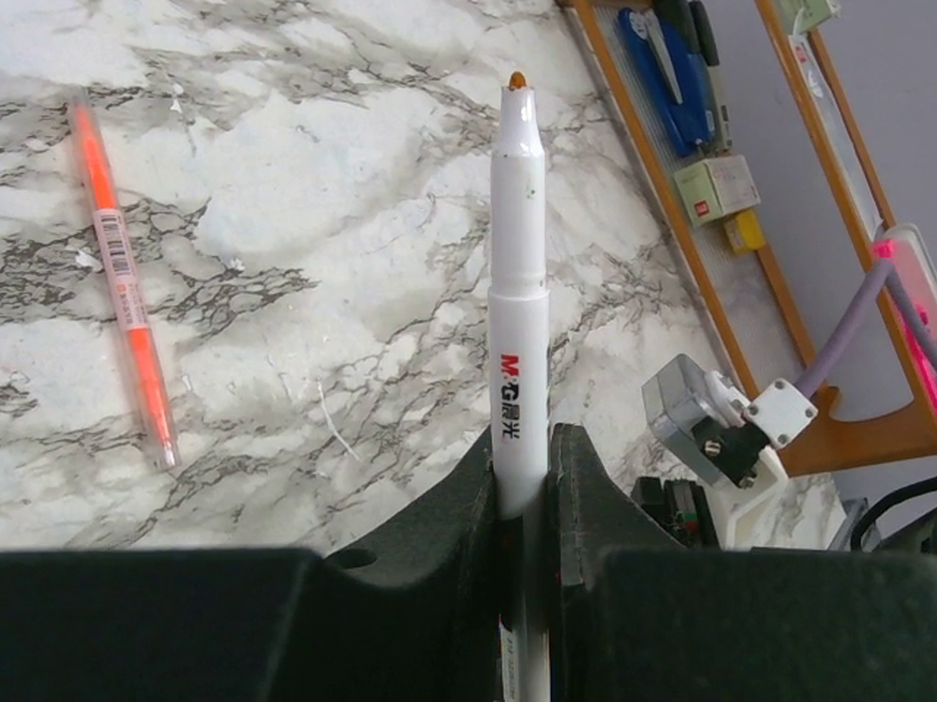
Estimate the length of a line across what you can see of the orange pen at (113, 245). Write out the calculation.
Actual span: about 14.8 cm
Endpoints: (75, 97), (171, 466)
Span in pixels = sqrt((171 - 75)^2 + (466 - 97)^2) = 381 px
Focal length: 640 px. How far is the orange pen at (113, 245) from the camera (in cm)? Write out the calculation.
Distance from the camera = focal length * actual span / span in pixels = 640 * 14.8 / 381 = 24.9 cm
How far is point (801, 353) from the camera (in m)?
0.73
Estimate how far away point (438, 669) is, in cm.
6.1
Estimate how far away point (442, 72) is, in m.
0.42
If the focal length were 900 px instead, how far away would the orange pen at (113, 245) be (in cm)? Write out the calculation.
Distance from the camera = focal length * actual span / span in pixels = 900 * 14.8 / 381 = 35.0 cm
